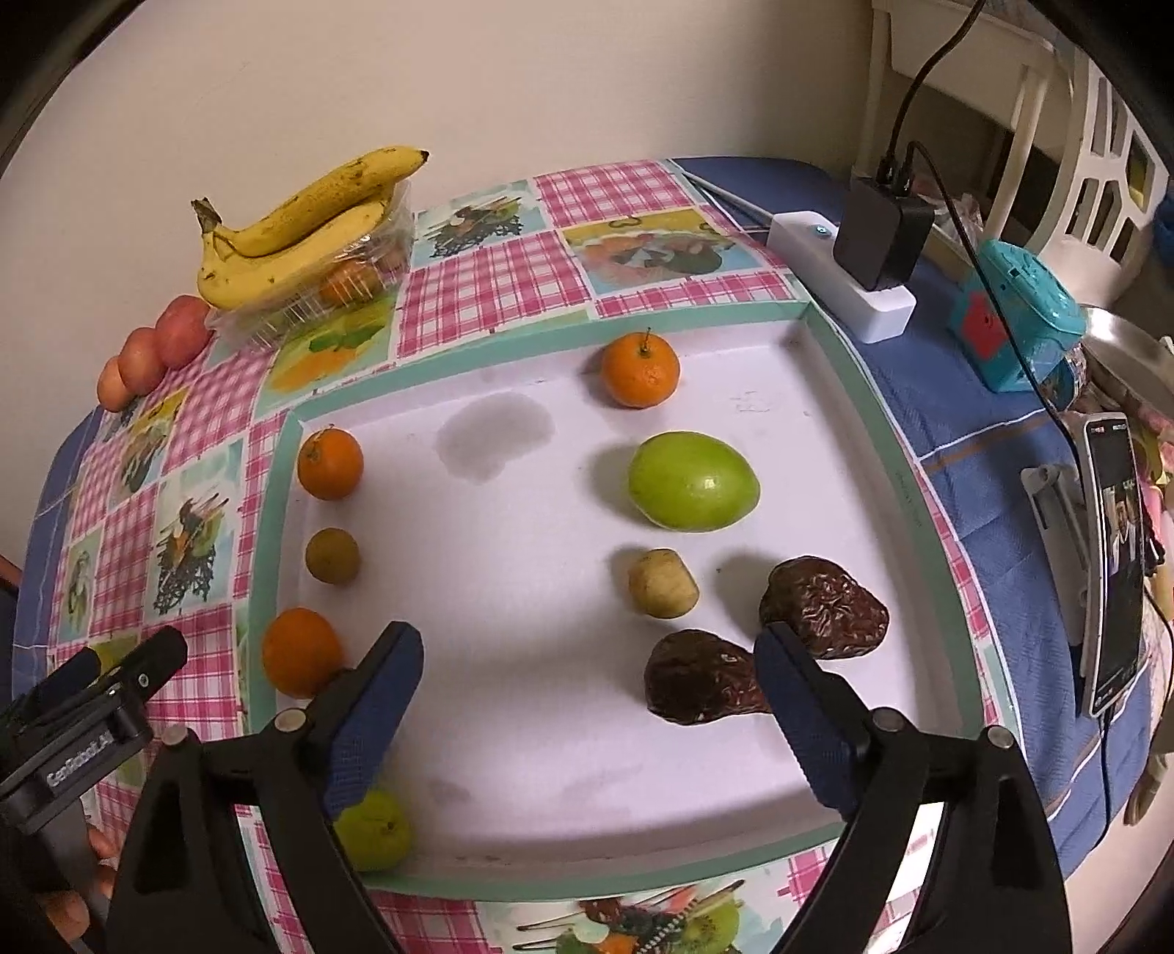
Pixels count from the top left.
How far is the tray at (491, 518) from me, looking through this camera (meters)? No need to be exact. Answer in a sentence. The tray at (491, 518) has a depth from the camera of 0.19 meters.
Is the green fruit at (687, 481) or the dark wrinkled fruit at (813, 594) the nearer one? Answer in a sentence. Of the green fruit at (687, 481) and the dark wrinkled fruit at (813, 594), the shallower in depth is the dark wrinkled fruit.
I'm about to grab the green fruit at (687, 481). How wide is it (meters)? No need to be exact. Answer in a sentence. A gripper closing on the green fruit at (687, 481) needs an opening of about 0.05 meters.
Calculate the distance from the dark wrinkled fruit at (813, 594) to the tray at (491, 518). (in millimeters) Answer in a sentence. Between the dark wrinkled fruit at (813, 594) and the tray at (491, 518), the distance is 134 millimeters.
